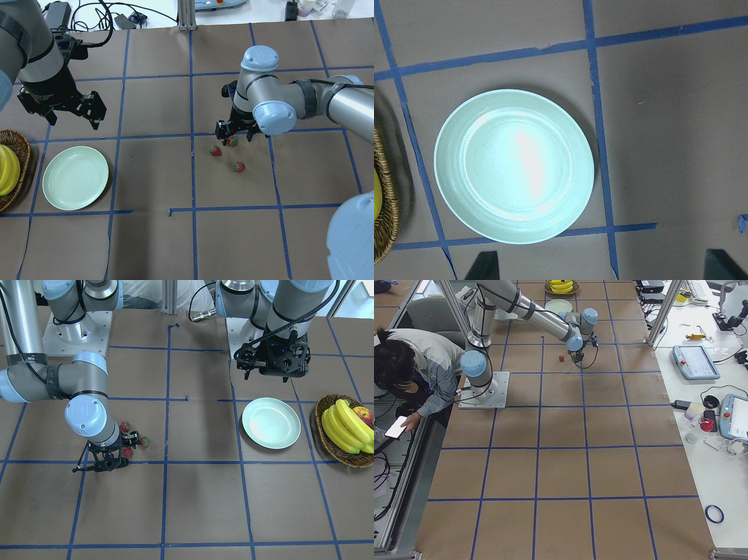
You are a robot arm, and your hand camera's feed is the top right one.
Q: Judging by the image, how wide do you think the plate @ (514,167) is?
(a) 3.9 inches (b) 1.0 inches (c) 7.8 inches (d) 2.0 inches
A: c
